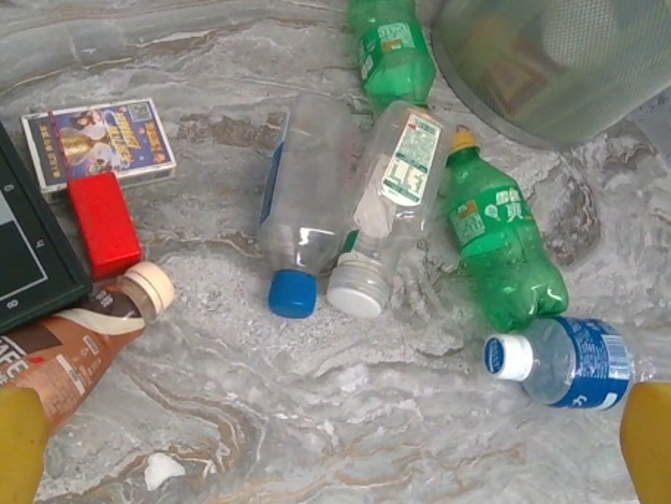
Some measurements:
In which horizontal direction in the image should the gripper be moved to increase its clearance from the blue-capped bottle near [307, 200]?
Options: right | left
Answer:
right
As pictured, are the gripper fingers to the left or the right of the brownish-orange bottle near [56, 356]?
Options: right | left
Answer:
right
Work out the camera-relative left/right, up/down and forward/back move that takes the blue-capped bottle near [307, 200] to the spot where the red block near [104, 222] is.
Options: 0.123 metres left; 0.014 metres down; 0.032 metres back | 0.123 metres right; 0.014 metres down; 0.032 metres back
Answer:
0.123 metres left; 0.014 metres down; 0.032 metres back
